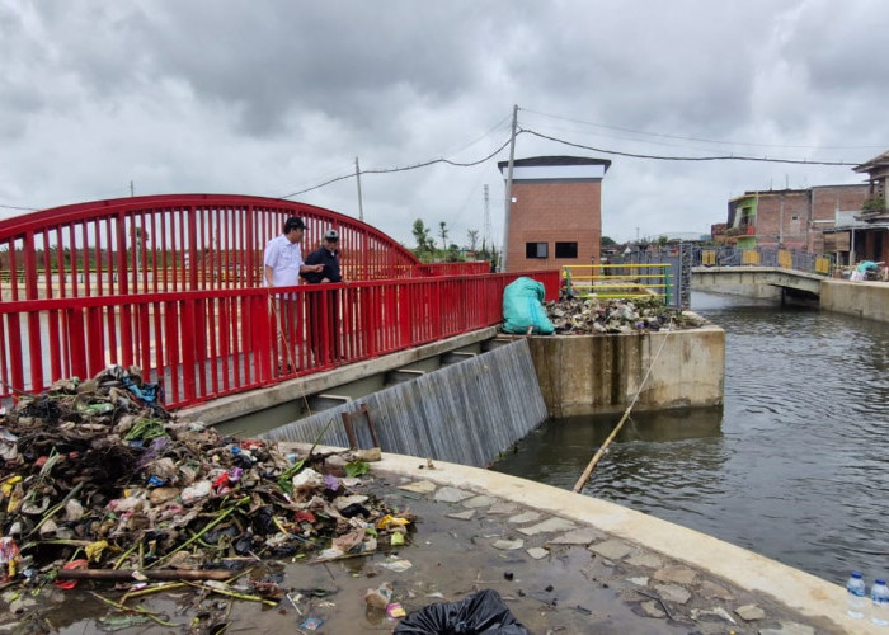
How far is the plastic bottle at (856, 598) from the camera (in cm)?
327.1
